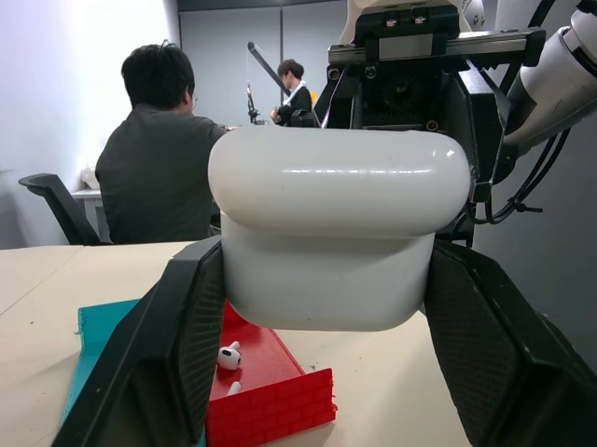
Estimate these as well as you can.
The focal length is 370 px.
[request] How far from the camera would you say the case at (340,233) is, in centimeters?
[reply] The camera is separated from the case at (340,233) by 7.7 centimeters.
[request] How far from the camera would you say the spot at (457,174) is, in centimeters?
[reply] The camera is separated from the spot at (457,174) by 7.4 centimeters.
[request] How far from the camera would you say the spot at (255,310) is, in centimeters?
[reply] The camera is separated from the spot at (255,310) by 9.0 centimeters.
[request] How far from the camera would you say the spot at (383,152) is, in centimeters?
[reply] The camera is separated from the spot at (383,152) by 7.4 centimeters.
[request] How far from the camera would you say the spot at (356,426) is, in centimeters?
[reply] The camera is separated from the spot at (356,426) by 24.2 centimeters.
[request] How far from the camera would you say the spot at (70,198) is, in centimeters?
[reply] The camera is separated from the spot at (70,198) by 88.4 centimeters.
